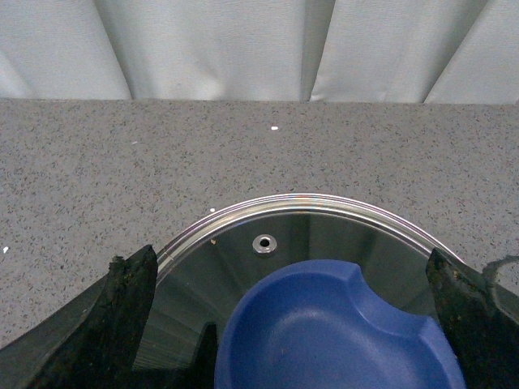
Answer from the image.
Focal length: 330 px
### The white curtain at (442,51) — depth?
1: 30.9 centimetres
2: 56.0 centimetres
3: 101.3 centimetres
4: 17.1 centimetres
1

